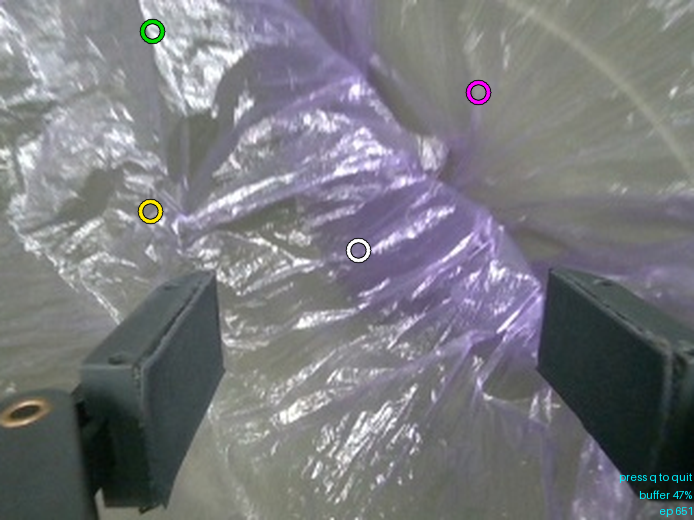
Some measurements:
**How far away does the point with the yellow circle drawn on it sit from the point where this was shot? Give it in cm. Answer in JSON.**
{"estimate_cm": 10.7}

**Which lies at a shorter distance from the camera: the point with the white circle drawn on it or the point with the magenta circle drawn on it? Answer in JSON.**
{"estimate": "point with the white circle drawn on it"}

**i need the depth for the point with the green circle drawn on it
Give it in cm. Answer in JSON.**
{"estimate_cm": 10.1}

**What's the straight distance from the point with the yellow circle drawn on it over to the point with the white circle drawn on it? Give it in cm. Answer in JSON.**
{"estimate_cm": 5.0}

